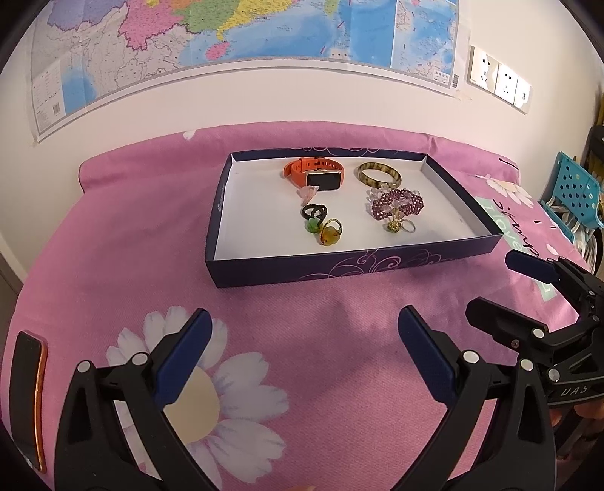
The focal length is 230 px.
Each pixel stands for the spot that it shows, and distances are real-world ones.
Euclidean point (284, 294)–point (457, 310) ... 14.8 cm.
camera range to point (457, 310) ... 16.1 cm.
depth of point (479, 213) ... 22.6 cm.
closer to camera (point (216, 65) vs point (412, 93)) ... Point (216, 65).
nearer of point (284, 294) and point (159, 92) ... Point (284, 294).
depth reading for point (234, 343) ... 14.1 cm.
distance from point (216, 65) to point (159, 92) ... 10.7 cm.
